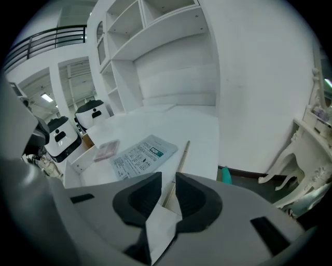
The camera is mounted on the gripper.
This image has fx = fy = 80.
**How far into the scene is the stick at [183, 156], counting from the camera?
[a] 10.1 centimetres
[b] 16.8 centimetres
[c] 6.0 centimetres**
b

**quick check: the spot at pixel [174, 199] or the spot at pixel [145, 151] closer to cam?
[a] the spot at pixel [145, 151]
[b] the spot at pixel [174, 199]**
b

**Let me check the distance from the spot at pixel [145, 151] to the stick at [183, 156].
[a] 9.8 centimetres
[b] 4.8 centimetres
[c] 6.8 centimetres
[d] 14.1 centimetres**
a

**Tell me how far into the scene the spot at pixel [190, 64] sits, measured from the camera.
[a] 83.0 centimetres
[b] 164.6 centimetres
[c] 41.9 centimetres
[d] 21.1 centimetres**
c

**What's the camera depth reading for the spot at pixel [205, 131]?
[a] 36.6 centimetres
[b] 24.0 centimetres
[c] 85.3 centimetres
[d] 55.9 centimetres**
b

